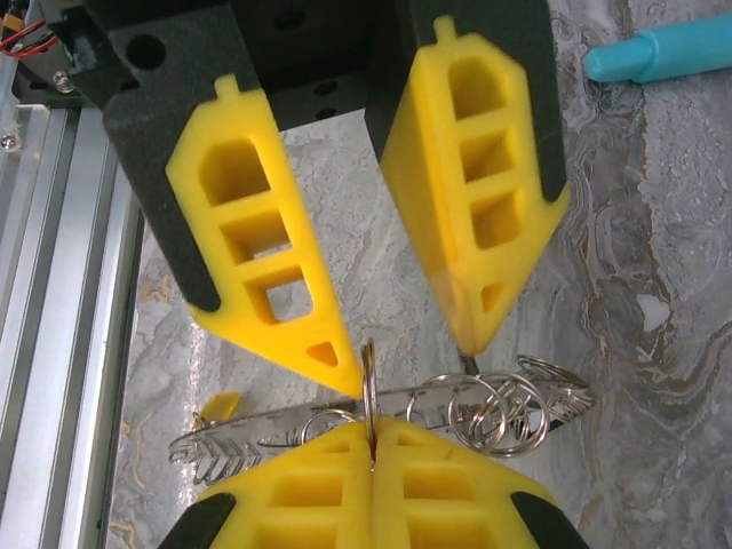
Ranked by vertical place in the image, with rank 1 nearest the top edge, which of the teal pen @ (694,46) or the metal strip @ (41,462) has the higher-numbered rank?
The metal strip.
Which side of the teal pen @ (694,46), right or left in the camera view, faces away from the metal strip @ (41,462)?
Right.
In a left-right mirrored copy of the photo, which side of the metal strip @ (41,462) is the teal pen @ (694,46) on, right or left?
Left.
